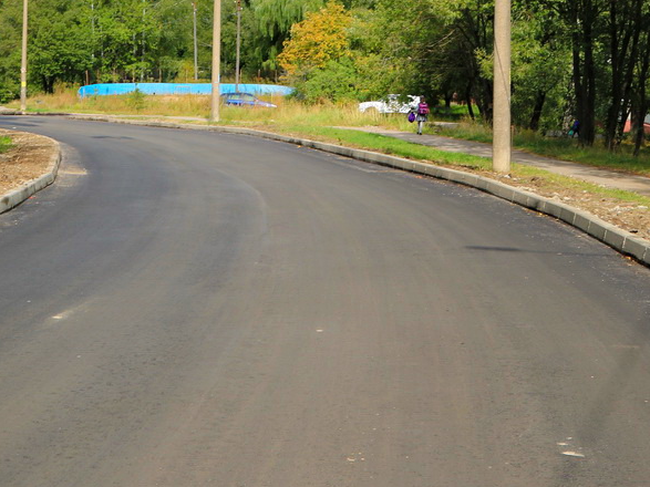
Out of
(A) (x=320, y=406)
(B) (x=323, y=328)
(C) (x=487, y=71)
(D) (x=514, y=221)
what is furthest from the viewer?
(C) (x=487, y=71)

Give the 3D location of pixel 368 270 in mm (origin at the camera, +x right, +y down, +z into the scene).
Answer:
(378, 242, 9875)

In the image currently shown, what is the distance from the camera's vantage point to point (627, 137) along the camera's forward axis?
4534 centimetres

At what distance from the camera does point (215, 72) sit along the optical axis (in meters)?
38.6

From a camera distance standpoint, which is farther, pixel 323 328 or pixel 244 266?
pixel 244 266

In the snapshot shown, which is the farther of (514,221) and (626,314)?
(514,221)

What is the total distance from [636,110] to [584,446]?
32521 mm

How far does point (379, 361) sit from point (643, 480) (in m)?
2.12

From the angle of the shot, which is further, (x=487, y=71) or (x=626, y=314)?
(x=487, y=71)

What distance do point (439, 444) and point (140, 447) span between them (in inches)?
54.8

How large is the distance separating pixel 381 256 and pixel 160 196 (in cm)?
585

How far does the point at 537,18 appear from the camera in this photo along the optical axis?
32.5 m

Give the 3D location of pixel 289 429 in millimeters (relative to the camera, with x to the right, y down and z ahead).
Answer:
(-175, 899, 5277)

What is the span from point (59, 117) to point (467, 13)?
20.9 meters

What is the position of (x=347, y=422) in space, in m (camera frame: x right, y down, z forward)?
(0.10, 0.88, 5.44)

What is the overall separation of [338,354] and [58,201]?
9.11m

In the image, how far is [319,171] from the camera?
69.0 ft

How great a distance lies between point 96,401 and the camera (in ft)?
18.4

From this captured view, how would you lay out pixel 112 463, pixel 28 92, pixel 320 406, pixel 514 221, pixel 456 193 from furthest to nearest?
1. pixel 28 92
2. pixel 456 193
3. pixel 514 221
4. pixel 320 406
5. pixel 112 463

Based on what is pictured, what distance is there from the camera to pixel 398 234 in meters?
12.4

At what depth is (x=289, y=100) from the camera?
56.9 meters

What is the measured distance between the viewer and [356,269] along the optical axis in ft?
32.5

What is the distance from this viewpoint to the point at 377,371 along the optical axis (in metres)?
6.46
